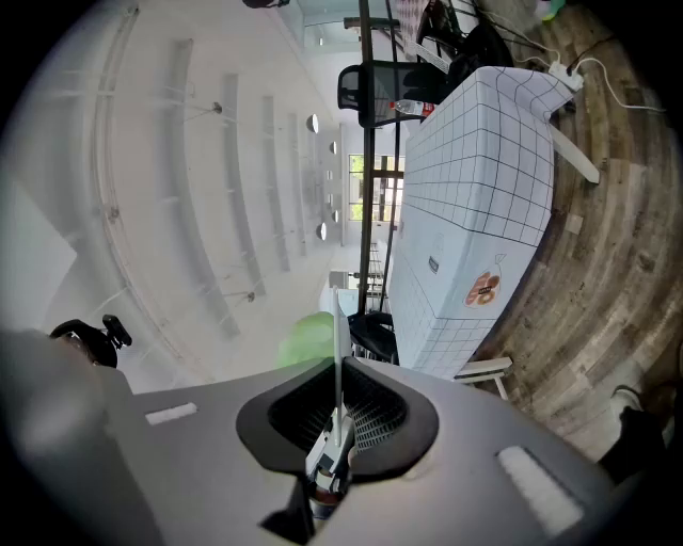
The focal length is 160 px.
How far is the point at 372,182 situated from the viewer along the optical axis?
1.085 meters

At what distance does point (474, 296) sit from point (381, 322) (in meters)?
1.081

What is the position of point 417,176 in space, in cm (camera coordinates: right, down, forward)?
(37.5, -50.4, 69.0)

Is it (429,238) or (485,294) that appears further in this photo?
(429,238)

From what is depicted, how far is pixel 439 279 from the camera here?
50.1 cm

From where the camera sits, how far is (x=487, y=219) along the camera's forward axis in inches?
12.37

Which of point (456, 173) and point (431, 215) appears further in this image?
point (431, 215)

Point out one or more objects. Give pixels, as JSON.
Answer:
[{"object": "pale rectangular inset", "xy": [172, 413]}, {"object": "vegetable", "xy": [304, 340]}]

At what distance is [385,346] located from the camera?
1378mm

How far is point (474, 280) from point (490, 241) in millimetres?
125

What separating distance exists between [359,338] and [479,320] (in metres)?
1.126

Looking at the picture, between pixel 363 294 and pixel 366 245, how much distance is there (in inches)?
19.54

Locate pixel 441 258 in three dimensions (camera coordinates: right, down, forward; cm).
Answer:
(33.1, -6.2, 49.3)

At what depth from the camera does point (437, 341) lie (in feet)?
1.791

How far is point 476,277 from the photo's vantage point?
0.397 m

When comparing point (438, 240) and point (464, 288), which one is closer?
point (464, 288)

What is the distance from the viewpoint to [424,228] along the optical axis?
2.106 ft

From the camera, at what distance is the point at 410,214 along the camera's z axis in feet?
2.760
